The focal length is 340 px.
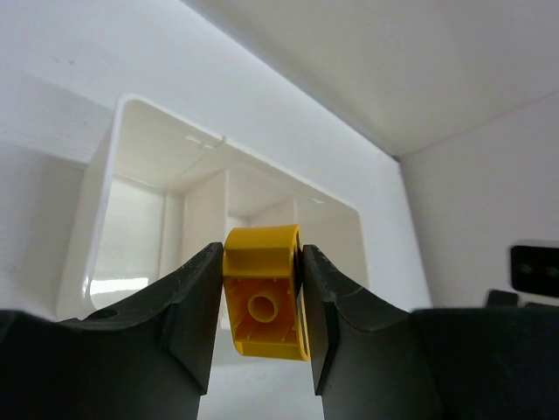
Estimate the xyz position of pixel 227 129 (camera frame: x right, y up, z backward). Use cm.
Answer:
(-6.5, 10.3, -41.2)

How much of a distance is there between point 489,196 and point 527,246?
20.40 inches

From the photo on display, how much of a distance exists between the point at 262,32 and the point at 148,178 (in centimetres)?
33.5

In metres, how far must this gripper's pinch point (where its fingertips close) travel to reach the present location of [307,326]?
0.041

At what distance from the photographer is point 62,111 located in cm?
27.2

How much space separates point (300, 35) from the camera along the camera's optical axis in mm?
520

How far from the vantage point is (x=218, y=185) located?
290mm

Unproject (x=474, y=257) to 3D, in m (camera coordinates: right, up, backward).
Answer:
(0.411, -0.091, -0.720)

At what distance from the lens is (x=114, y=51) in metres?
0.327

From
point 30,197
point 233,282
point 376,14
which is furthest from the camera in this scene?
point 376,14

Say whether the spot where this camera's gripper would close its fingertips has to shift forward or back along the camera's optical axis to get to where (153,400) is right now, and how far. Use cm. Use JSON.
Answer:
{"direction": "back", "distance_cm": 8.1}

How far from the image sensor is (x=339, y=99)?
659mm

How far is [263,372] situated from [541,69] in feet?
2.360

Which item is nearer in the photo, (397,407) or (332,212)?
(397,407)

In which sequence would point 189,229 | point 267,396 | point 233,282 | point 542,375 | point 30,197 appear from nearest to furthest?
point 542,375 < point 233,282 < point 30,197 < point 189,229 < point 267,396

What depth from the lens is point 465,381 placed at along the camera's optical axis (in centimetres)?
3.0

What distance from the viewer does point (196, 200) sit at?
0.310 m

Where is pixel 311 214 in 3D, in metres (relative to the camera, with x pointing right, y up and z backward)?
(0.034, 0.000, -0.386)

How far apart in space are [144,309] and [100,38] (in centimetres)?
33.7

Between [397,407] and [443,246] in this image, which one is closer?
[397,407]

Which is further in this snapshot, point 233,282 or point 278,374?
point 278,374

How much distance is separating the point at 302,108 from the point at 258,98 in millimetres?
110

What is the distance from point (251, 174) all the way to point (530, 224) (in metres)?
0.635

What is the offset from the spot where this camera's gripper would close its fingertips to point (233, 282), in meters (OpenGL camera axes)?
(-0.014, -0.012, 0.006)

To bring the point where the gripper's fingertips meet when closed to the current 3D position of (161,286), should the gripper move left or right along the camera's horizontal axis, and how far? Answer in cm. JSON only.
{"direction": "left", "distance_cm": 2.8}

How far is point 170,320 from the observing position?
7.3 centimetres

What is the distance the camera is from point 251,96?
470 mm
